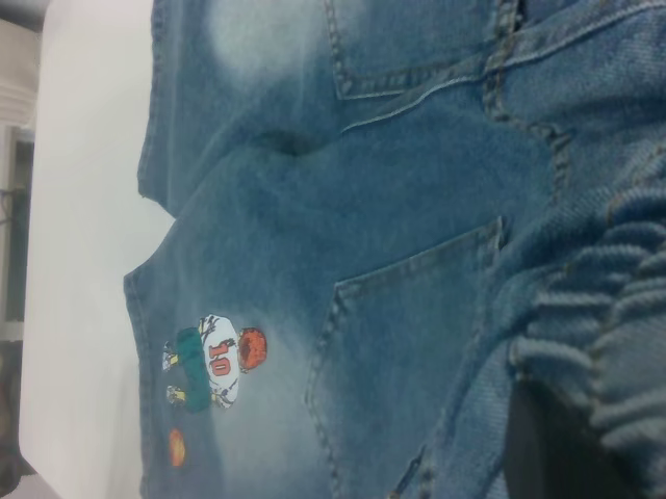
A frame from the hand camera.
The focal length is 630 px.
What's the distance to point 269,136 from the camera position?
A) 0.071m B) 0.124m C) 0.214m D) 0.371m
D
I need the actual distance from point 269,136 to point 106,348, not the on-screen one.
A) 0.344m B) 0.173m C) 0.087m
A
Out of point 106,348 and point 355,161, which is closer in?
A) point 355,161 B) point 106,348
A
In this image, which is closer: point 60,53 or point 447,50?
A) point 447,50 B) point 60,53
A
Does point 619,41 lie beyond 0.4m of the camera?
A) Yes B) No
B
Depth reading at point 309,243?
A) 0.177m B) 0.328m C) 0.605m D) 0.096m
B
